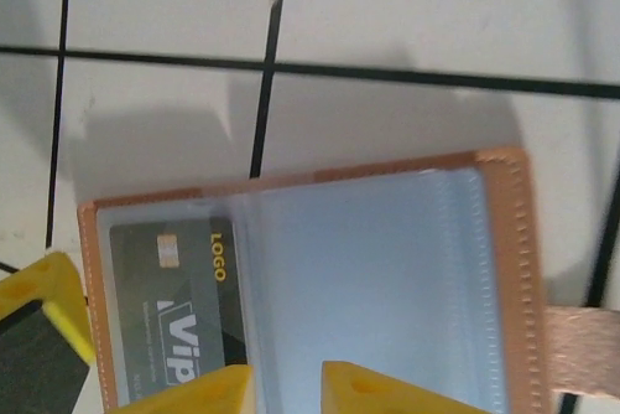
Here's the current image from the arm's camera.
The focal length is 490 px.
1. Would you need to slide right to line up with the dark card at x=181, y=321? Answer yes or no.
no
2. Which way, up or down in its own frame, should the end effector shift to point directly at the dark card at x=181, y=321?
down
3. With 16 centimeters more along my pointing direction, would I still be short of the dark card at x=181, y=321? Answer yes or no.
no
